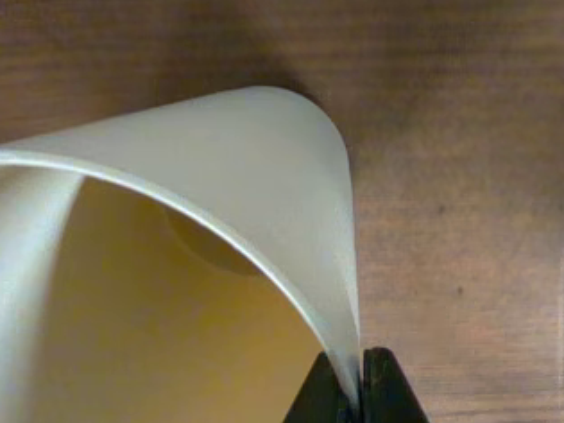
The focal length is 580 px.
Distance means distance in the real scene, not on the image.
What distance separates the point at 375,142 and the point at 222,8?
0.085 meters

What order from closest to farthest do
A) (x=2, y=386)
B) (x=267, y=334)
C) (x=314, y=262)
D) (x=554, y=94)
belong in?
(x=314, y=262)
(x=2, y=386)
(x=267, y=334)
(x=554, y=94)

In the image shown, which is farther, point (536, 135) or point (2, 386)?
point (536, 135)

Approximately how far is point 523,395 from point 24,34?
27.6 cm

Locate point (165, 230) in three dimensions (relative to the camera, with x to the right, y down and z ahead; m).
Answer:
(-0.037, 0.006, 0.196)

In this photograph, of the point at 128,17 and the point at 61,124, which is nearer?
the point at 128,17

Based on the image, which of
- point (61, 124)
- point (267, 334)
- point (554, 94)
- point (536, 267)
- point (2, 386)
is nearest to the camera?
point (2, 386)

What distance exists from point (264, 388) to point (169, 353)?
0.097 feet

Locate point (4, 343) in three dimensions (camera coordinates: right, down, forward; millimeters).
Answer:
(-60, 29, 139)

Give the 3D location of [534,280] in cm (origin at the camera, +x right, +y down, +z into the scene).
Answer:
(10.9, 3.0, 24.2)

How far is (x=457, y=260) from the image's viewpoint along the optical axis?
248mm

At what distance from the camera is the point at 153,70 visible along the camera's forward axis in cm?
25.9

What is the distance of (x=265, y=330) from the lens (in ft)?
0.580

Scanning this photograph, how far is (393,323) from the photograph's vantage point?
26.3cm

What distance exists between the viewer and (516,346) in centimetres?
25.2

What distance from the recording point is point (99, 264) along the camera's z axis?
16.7 centimetres

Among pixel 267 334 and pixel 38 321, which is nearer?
pixel 38 321

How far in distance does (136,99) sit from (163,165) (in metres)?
0.190

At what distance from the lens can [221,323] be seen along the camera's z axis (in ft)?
0.596

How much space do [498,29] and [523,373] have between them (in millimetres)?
152

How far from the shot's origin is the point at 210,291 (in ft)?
0.634

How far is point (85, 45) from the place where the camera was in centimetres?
26.4
